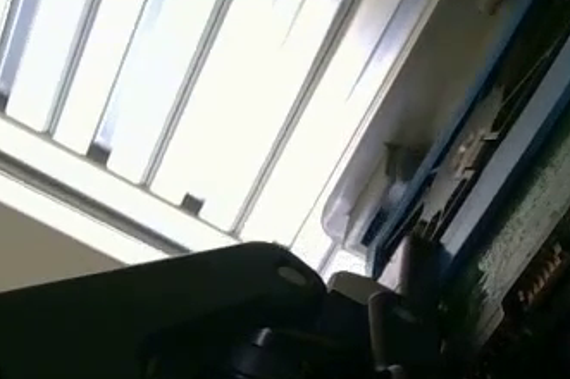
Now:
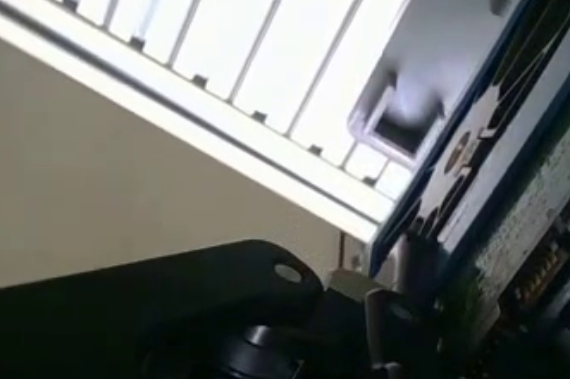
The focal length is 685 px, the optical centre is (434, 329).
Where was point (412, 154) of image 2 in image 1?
hidden
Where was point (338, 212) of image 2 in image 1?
hidden
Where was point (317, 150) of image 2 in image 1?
hidden
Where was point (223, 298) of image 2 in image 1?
on the gripper
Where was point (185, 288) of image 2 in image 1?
on the gripper
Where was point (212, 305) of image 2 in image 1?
on the gripper
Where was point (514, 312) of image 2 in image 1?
moved
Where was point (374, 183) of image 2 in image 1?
hidden
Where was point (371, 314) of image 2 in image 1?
on the gripper
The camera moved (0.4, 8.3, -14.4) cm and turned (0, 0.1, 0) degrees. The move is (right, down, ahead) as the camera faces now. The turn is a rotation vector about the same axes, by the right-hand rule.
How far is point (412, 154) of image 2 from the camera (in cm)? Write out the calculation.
Match in image 1: hidden, so can't triangulate
Depth by eye ~ 43.2 cm
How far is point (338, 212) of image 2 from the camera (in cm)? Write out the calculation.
Match in image 1: hidden, so can't triangulate
Depth by eye ~ 46.0 cm
